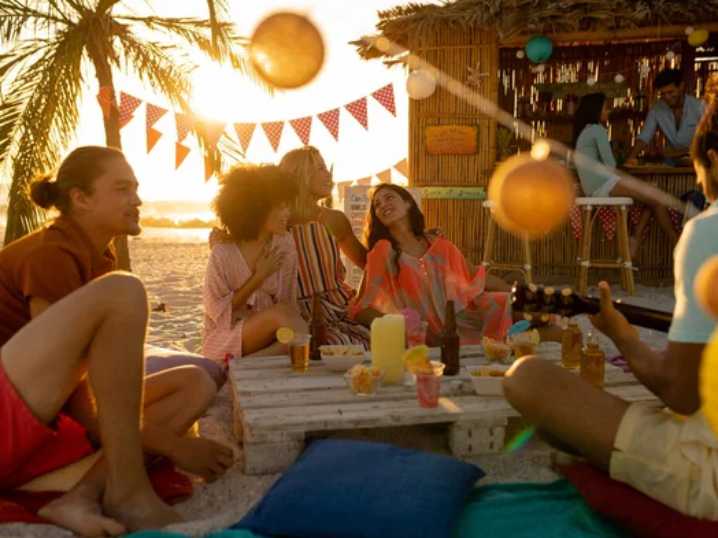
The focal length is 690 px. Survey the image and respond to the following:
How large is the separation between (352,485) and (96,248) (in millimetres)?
1305

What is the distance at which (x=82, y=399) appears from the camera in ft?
7.36

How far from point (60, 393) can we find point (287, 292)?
6.71 ft

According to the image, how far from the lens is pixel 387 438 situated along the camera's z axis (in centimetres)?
297

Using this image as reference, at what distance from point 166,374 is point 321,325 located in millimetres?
877

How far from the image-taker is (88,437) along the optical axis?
2330mm

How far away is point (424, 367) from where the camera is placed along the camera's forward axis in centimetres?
258

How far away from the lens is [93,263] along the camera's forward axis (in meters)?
2.47

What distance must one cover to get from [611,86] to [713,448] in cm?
868

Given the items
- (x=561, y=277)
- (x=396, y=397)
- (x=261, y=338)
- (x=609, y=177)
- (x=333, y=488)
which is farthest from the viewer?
(x=561, y=277)

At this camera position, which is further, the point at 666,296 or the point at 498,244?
the point at 498,244

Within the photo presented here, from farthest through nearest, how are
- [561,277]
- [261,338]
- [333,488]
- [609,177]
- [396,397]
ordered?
[561,277] > [609,177] > [261,338] > [396,397] > [333,488]

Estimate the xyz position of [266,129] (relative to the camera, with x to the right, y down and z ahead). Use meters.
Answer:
(-1.06, -1.61, 7.96)

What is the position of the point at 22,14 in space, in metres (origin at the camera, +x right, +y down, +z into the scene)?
(-3.62, -2.75, 7.48)

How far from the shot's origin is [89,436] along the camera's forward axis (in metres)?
2.33

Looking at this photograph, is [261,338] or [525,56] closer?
[261,338]

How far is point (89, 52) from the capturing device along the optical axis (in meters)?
7.70

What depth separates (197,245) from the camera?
19774 millimetres

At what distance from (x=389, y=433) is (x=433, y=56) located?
6377 millimetres

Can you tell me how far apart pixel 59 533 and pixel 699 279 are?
6.27 feet

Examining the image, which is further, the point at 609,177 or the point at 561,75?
the point at 561,75

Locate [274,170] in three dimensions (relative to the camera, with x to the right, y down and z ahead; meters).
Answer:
(-0.47, -0.55, 3.89)

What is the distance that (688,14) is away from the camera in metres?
7.69
